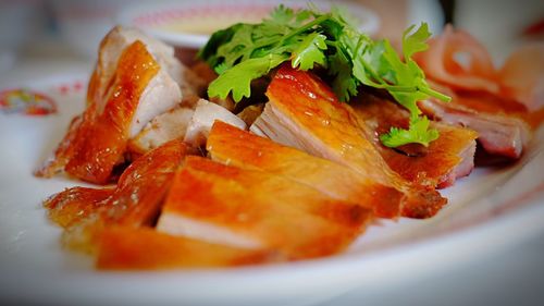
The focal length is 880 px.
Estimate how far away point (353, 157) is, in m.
0.28
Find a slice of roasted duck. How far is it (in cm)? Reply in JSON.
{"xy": [257, 211], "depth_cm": 24.2}
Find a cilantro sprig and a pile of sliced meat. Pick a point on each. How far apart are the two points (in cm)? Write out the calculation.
Cilantro sprig: pixel (328, 53), depth ≈ 30.8 cm
Pile of sliced meat: pixel (254, 162), depth ≈ 26.5 cm
Gap across the image ≈ 4.5 cm
Depth gap = 30.8 − 26.5 = 4.3 cm
Straight-line distance = √(gap across the image² + depth gap²) = √(4.5² + 4.3²) = 6.2 cm
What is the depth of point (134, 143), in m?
0.32
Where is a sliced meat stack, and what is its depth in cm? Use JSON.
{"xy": [333, 135], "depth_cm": 28.1}
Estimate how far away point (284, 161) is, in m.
0.27
